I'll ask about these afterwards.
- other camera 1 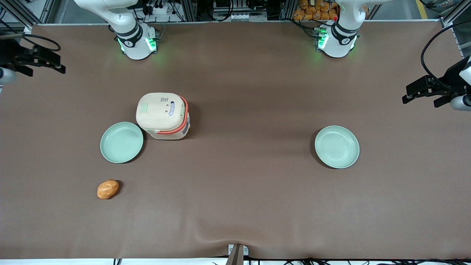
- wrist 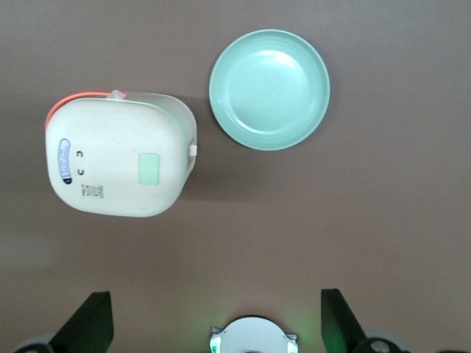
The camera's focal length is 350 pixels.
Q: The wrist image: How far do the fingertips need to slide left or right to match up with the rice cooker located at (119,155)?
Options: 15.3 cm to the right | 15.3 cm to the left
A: 15.3 cm to the left
